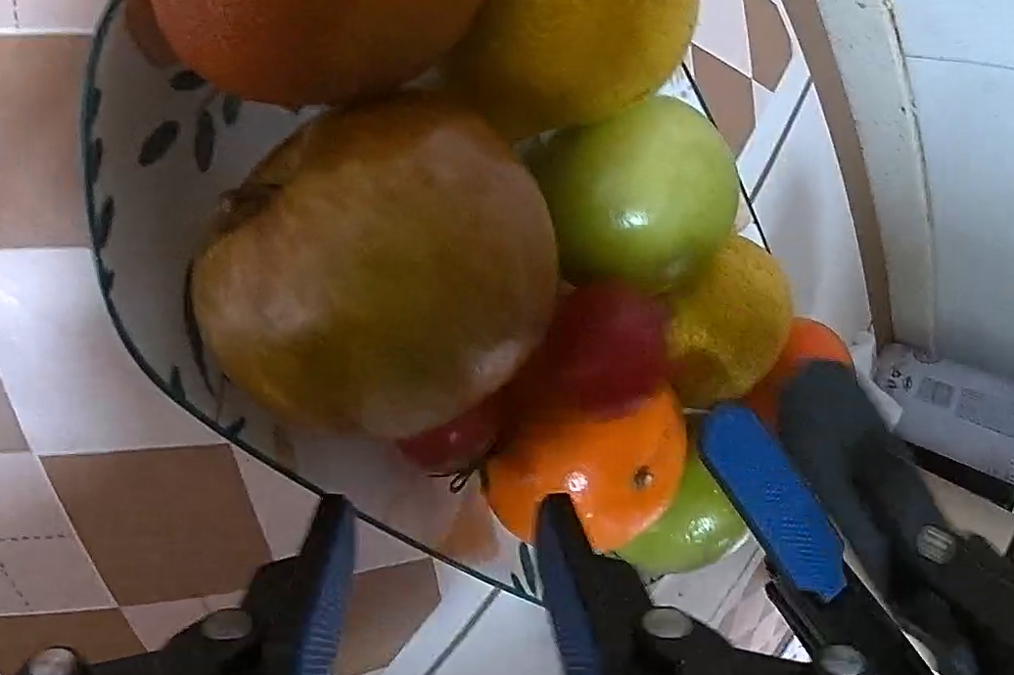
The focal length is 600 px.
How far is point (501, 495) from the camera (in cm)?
17.0
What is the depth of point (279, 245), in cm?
9.9
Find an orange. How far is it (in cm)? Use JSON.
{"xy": [619, 472], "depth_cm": 15.7}
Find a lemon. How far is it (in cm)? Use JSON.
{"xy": [732, 312], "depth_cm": 17.3}
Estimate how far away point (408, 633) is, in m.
0.196
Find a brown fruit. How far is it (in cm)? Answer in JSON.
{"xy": [374, 282], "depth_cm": 9.9}
